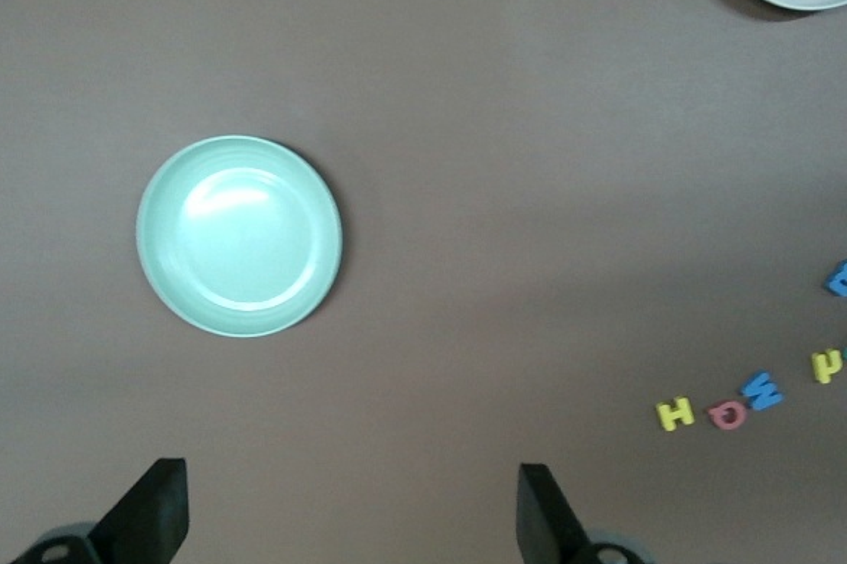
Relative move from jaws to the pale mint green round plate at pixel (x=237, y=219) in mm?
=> Left: 144 millimetres; up: 88 millimetres; forward: 412 millimetres.
